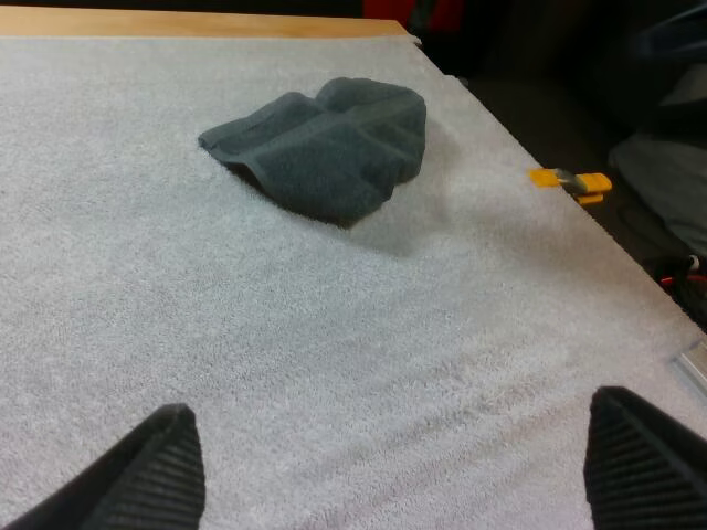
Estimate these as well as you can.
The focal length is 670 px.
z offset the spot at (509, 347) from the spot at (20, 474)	20.4 cm
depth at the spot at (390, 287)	57.0 cm
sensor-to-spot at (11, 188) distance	50.1 cm
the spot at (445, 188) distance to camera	70.4 cm
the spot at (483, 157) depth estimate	77.4 cm
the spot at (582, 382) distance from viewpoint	57.4 cm
